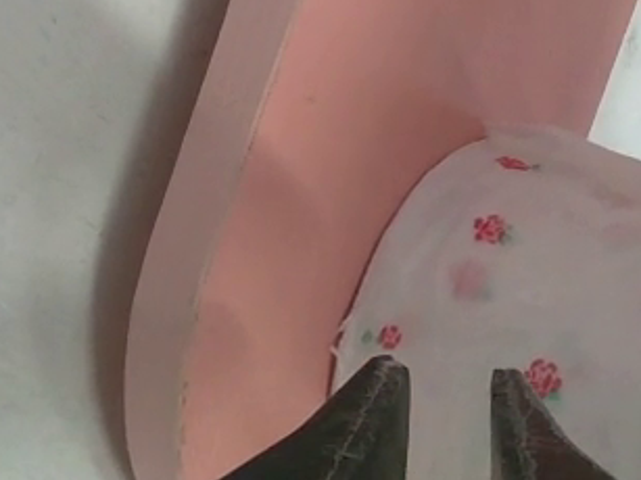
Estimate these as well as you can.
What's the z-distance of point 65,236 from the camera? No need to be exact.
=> roughly 19 cm
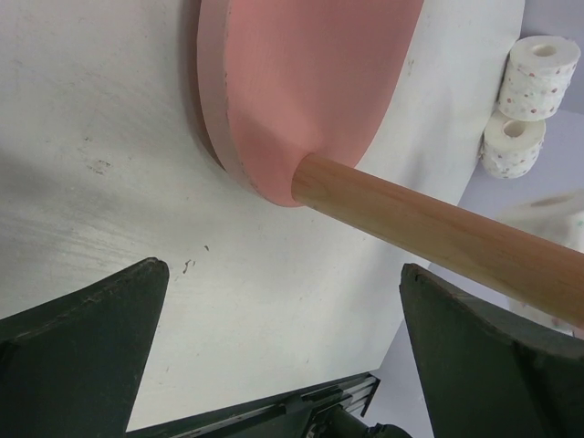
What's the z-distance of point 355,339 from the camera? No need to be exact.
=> roughly 59 cm
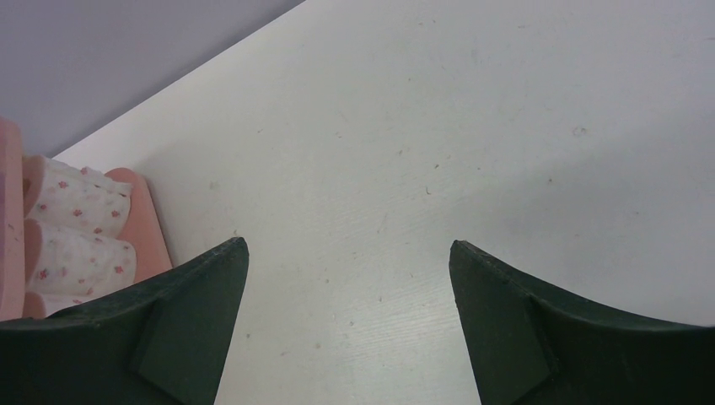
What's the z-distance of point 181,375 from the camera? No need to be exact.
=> roughly 9 cm
